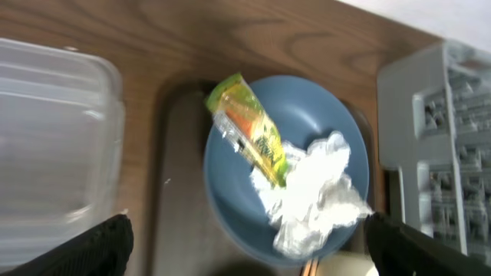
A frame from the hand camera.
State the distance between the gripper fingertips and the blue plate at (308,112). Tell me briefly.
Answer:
The gap between the jaw tips and the blue plate at (308,112) is about 9.7 inches.
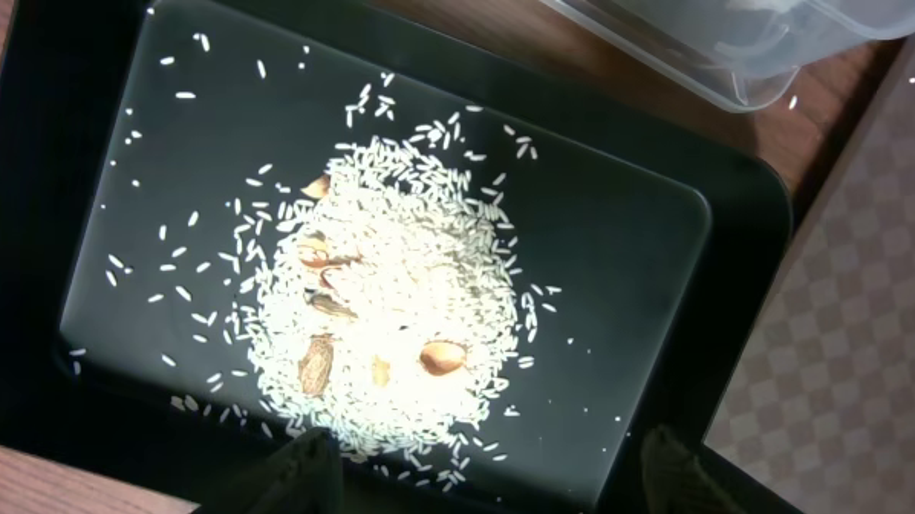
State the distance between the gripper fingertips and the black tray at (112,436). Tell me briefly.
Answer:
The gap between the jaw tips and the black tray at (112,436) is about 7.1 inches.
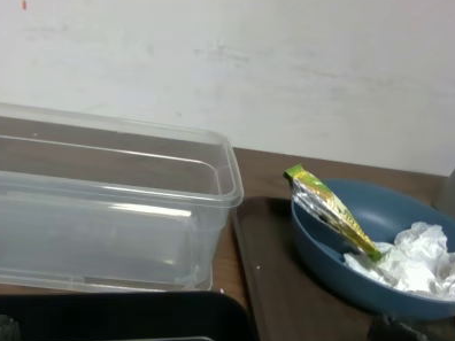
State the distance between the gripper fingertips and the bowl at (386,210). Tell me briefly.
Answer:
The gap between the jaw tips and the bowl at (386,210) is about 16.8 inches.
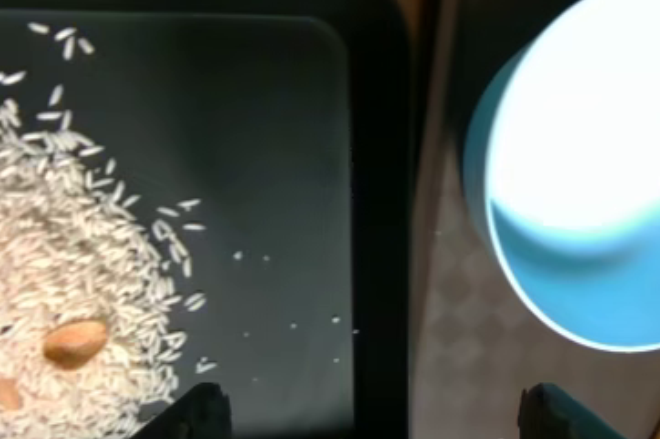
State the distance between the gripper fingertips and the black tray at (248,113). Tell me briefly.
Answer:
The gap between the jaw tips and the black tray at (248,113) is about 5.0 inches.
